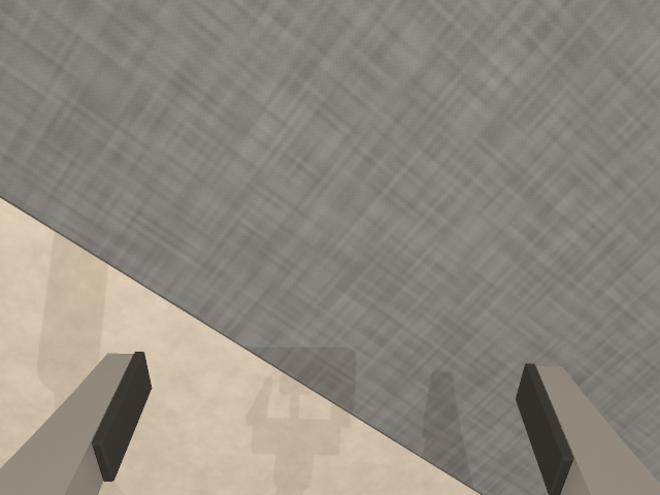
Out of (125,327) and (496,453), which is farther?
(125,327)

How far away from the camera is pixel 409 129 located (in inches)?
7.70

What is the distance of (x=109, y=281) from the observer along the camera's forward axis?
1.15m

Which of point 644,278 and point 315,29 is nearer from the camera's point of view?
point 315,29

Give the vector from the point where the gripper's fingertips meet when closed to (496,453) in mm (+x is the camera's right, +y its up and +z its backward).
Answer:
(77, -64, -118)

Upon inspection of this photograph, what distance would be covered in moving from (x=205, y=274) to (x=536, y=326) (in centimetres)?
13.8

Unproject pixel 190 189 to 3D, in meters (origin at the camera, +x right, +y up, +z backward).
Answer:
(-0.051, 0.021, -0.199)

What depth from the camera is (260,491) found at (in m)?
1.40

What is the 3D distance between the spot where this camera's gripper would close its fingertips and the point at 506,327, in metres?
0.12

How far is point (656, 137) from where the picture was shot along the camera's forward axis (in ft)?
0.66

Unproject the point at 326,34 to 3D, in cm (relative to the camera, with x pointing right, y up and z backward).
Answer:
(-0.1, 7.1, -18.2)

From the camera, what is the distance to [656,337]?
23.7 cm

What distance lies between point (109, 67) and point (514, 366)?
19.7 centimetres

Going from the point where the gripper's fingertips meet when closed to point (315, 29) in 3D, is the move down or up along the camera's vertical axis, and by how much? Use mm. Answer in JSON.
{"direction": "up", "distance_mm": 104}

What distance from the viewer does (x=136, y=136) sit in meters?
0.19

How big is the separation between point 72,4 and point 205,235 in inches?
3.41

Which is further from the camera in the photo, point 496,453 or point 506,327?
point 496,453

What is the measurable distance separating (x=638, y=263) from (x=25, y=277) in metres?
1.19

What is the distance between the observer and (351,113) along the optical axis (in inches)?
7.57

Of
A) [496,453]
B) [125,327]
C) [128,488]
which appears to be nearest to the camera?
[496,453]

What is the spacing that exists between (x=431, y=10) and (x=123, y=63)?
0.10 meters

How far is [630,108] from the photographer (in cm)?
19.8

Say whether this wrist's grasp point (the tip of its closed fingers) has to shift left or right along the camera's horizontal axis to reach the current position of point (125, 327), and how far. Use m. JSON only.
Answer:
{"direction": "left", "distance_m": 0.448}

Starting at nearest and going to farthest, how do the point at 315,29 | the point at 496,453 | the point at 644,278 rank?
the point at 315,29 < the point at 644,278 < the point at 496,453

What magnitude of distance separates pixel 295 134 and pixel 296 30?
0.112 feet

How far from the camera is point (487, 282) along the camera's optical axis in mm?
221

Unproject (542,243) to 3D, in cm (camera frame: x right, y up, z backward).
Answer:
(8.4, 0.1, -21.6)
